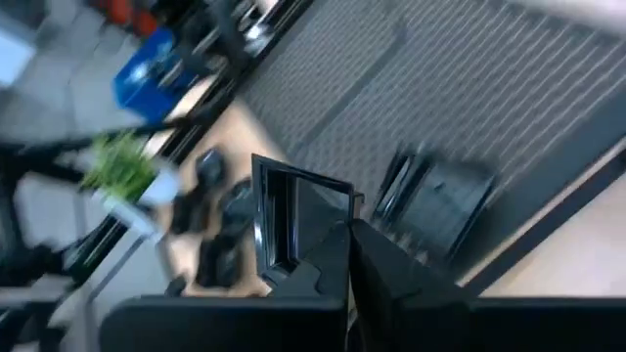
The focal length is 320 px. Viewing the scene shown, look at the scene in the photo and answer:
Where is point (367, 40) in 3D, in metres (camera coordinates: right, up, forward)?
(0.084, 0.217, 0.501)

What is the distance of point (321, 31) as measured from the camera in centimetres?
56.6

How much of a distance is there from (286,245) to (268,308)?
0.339 feet

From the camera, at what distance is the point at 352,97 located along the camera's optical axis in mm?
481

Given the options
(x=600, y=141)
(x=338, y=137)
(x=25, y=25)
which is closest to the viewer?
(x=600, y=141)

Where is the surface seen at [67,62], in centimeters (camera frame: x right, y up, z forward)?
(-276.8, 129.4, 351.4)

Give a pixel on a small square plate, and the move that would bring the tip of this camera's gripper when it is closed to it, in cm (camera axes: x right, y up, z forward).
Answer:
[284,224], offset (-2.3, -0.1, 2.6)

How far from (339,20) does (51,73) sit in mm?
4461

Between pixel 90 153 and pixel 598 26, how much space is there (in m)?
0.735

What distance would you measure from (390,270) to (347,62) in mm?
488

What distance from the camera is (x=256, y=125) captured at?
22.71 inches

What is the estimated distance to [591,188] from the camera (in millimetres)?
295

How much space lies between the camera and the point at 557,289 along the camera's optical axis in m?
0.285

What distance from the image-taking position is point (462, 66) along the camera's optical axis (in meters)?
0.404

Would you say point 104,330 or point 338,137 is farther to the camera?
point 338,137

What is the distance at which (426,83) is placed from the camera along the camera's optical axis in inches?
16.61

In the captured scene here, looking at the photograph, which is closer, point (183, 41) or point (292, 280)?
point (292, 280)

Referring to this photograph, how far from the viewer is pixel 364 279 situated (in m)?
0.081
